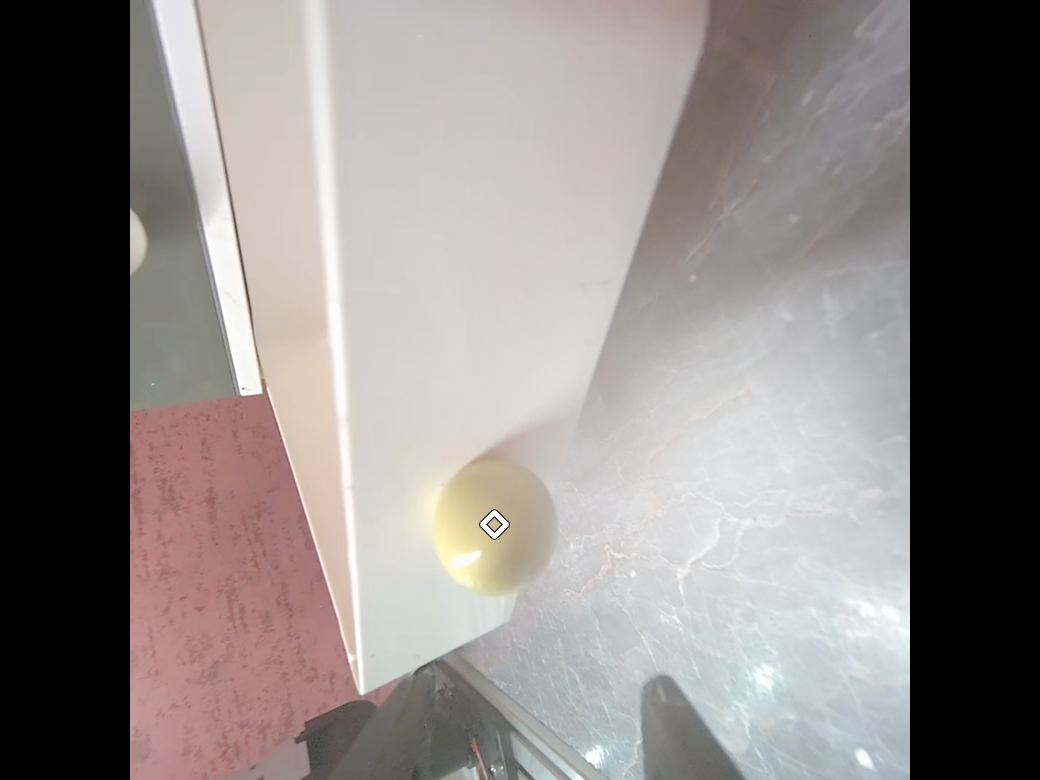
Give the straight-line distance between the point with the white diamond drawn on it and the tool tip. 3.3 cm
